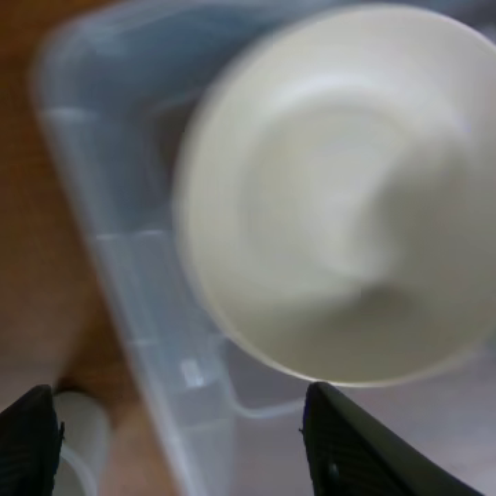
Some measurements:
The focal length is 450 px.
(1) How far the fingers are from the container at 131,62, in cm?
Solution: 18.4 centimeters
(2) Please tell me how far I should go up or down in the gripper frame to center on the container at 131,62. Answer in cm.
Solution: 5.8 centimeters up
